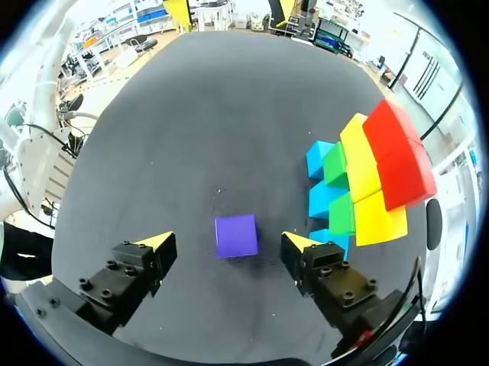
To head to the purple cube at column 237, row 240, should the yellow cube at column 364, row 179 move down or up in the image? down
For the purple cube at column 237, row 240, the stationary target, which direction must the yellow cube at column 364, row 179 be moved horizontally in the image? left
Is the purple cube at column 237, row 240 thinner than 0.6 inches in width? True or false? False.
